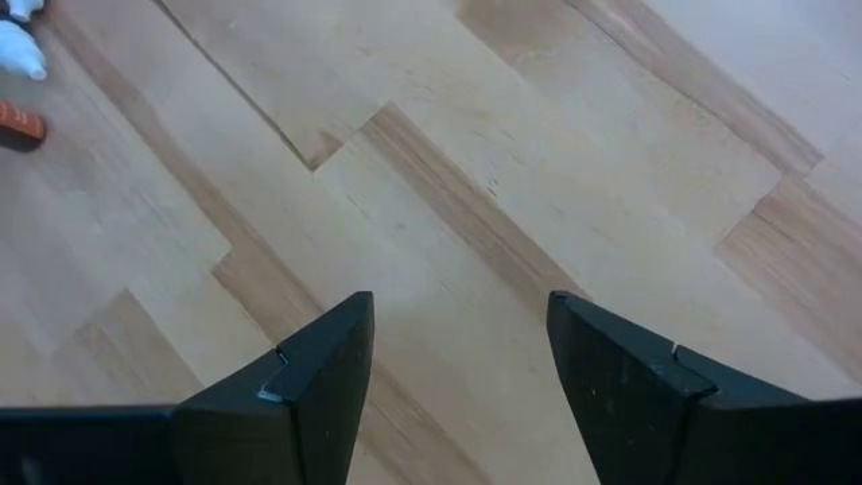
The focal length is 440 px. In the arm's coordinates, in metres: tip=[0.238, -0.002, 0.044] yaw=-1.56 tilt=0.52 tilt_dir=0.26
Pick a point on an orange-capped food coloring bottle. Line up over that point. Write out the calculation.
Orange-capped food coloring bottle: pixel (22, 123)
Going straight down, the gripper lands at: (478, 312)
Error right in the picture: about -0.187 m
Error up in the picture: about 0.076 m
Picture right, in the arm's axes = (cos(yaw), sin(yaw)) = (cos(-1.56), sin(-1.56)) = (0.011, -1.000)
Picture up, in the arm's axes = (-sin(yaw), cos(yaw)) = (1.000, 0.011)
Move = error right * picture right + error up * picture up = -0.187 * (0.011, -1.000) + 0.076 * (1.000, 0.011) = (0.074, 0.188) m
Target = tip + move = (0.238, -0.002) + (0.074, 0.188) = (0.312, 0.186) m
Length of the move = sqrt(0.074^2 + 0.188^2) = 0.202 m
Lined up before moving (within 0.02 m)? 0.202 >= 0.02, so no
